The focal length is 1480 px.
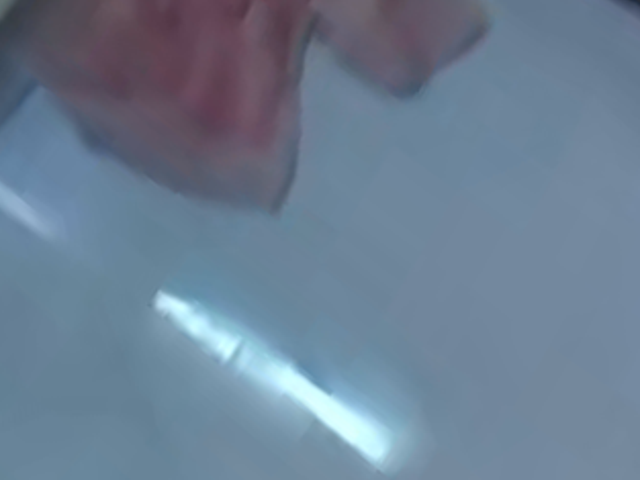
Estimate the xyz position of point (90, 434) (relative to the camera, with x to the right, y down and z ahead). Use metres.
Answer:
(-0.070, 0.059, 0.460)

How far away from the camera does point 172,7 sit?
1.618 feet

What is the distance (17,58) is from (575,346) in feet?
0.662

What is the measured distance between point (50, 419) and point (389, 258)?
117mm

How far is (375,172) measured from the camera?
1.569 ft

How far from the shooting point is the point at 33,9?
484 mm

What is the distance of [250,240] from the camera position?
18.65 inches

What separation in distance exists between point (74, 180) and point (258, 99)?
6.6 centimetres

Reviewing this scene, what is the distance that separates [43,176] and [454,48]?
14.1 cm

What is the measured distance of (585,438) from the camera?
445mm

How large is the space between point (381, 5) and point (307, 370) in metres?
0.123

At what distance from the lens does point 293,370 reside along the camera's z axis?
45.6 centimetres

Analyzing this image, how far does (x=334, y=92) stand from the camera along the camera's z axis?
19.08 inches

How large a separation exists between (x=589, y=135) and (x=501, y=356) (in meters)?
0.079

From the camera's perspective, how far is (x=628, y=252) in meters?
0.461

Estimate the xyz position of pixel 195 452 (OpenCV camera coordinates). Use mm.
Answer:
(-38, 64, 454)

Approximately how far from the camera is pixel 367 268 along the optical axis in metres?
0.469

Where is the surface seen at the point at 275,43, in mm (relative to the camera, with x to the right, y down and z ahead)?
(-15, -65, 486)
